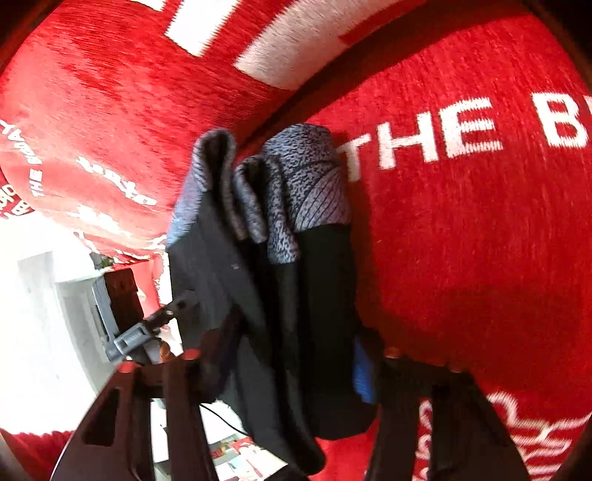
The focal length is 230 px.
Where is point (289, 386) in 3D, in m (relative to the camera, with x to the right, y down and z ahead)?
(-0.002, 0.076, 0.110)

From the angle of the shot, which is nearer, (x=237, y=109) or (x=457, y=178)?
(x=457, y=178)

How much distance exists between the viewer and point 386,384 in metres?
0.065

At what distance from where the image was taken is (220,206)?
11.2 cm

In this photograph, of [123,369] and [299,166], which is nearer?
[123,369]

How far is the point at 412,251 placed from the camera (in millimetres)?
108

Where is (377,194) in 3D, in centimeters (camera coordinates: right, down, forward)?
(4.8, -3.1, 12.1)

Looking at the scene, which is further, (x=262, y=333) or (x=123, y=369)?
(x=262, y=333)

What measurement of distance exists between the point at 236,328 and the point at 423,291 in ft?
0.321

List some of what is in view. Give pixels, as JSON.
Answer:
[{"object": "wall", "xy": [41, 296]}]

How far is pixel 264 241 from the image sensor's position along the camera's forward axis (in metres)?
0.116

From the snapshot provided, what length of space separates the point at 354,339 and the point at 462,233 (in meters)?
0.075

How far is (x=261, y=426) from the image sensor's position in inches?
4.52

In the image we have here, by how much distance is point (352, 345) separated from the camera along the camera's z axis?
0.351 ft

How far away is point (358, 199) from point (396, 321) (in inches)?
2.98

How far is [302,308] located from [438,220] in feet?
0.267

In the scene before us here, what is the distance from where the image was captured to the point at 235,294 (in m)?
0.119

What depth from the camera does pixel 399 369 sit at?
70 mm
